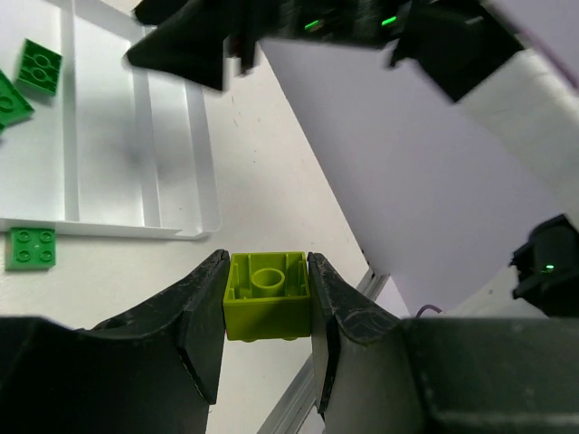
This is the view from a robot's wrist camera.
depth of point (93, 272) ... 13.3 inches
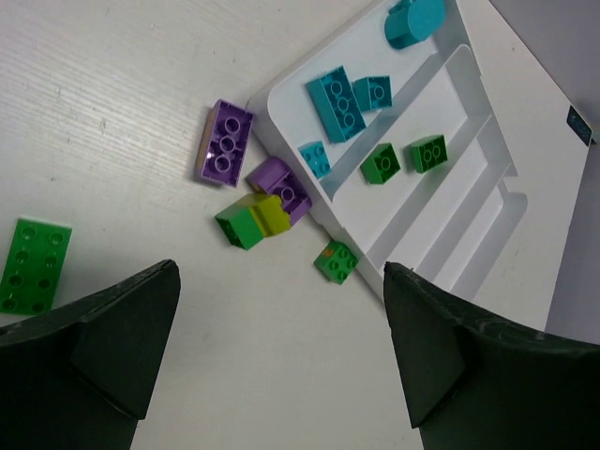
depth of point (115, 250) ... 11.0 inches
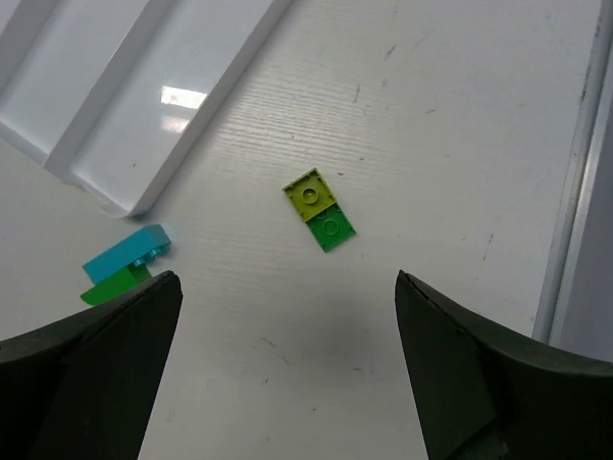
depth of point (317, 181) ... 13.3 inches
